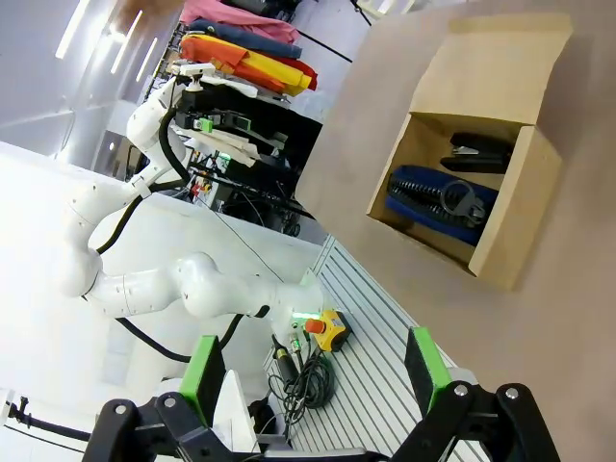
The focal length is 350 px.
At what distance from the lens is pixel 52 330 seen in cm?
170.9

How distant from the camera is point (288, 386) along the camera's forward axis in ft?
3.090

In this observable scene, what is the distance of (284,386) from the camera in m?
0.962

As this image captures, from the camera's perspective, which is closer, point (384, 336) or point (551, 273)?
point (551, 273)

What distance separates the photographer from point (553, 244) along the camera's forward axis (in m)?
0.339

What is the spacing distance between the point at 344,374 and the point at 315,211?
16.54 inches

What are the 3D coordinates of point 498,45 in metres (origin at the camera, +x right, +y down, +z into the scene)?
(0.268, -0.272, 0.389)

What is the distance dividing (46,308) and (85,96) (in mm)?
3103

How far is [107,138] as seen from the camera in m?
5.673

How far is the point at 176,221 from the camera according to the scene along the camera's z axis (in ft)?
5.589

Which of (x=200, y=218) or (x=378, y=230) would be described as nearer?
(x=378, y=230)

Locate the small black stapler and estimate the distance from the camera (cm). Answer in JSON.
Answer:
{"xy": [481, 150], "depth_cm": 44.4}

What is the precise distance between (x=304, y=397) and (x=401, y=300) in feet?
1.617

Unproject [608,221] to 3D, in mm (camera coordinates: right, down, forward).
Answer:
(327, -17, 278)

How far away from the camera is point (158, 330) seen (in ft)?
6.593

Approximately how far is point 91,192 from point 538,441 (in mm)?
853

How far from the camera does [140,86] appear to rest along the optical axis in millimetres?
5544
